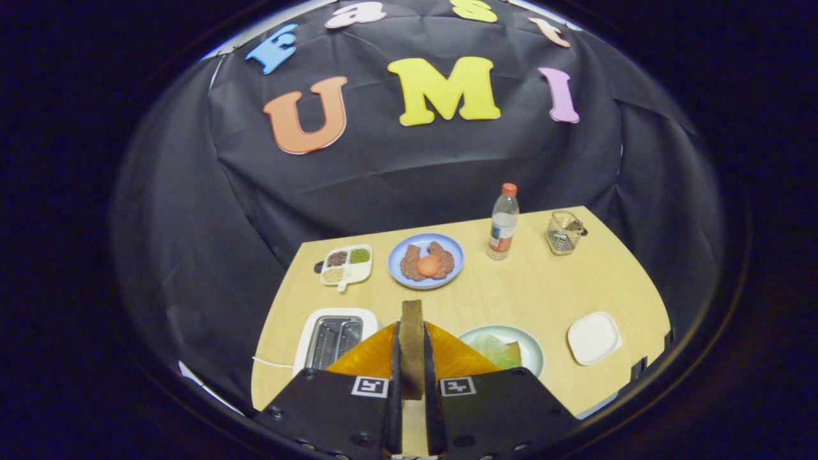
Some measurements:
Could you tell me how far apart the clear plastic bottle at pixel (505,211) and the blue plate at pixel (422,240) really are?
28 centimetres.

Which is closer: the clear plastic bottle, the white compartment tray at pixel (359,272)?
The clear plastic bottle.

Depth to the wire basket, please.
44 centimetres.

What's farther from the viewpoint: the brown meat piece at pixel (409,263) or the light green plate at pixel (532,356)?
The brown meat piece.

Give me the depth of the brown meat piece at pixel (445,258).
54 centimetres.

